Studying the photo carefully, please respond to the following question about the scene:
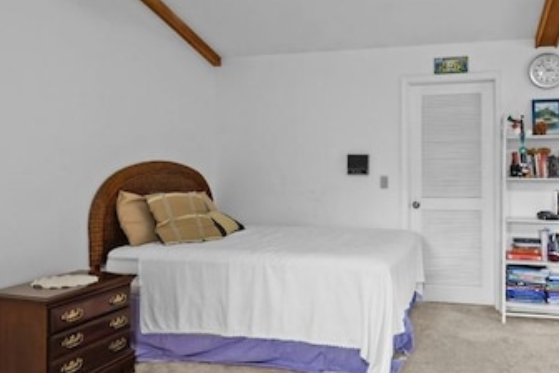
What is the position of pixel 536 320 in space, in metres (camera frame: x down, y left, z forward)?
(1.10, -2.12, 3.36)

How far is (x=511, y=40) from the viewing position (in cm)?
370

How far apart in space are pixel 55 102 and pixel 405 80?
2.76 meters

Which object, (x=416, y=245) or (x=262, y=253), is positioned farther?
(x=416, y=245)

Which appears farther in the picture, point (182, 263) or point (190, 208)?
point (190, 208)

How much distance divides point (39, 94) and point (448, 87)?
316 centimetres

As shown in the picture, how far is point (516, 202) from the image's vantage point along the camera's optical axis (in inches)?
144

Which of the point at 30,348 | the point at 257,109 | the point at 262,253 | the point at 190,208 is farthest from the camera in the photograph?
the point at 257,109

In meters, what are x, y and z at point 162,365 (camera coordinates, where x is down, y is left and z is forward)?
(1.14, 0.71, 2.99)

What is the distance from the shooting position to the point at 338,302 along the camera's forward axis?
2.55 metres

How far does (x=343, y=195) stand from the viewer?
14.2 feet

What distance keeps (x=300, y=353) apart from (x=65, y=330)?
124 cm

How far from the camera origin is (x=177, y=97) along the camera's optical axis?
4.30m

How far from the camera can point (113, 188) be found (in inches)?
139

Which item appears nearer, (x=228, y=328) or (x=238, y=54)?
(x=228, y=328)

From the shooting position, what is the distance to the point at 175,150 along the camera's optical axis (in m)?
4.27

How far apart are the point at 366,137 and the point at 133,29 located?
214 cm

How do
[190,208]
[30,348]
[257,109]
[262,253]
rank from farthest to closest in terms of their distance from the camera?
1. [257,109]
2. [190,208]
3. [262,253]
4. [30,348]

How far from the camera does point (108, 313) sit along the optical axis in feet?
8.98

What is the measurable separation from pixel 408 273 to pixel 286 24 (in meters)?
2.43

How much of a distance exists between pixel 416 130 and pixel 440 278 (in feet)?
4.63

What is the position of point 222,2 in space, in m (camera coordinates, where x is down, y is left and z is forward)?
(-1.52, 0.43, 3.90)

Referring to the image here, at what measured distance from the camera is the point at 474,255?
388 cm
